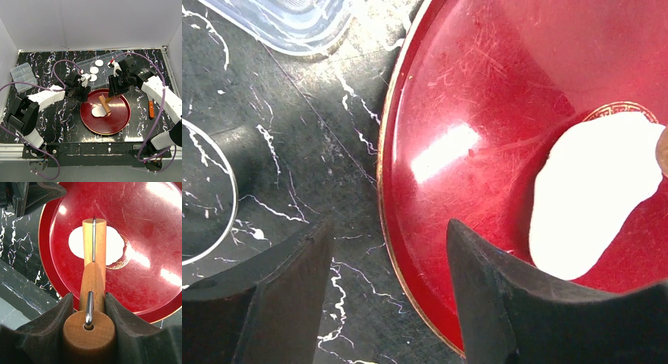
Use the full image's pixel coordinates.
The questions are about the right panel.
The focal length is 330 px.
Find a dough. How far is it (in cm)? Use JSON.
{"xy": [593, 197], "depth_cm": 19.2}
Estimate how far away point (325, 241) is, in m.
0.136
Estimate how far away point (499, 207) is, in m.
0.197
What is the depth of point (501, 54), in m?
0.174
